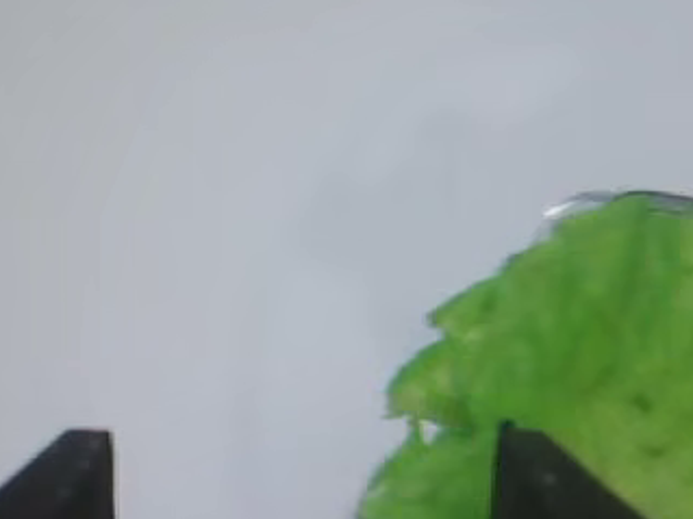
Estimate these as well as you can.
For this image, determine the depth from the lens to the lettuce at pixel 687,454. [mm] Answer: About 181mm
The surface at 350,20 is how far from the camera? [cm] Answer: About 35.5cm
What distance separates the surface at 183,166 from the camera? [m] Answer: About 0.351m
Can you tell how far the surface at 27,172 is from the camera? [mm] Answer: About 380mm
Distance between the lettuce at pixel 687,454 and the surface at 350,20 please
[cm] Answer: About 21.4cm
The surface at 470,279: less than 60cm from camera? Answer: Yes
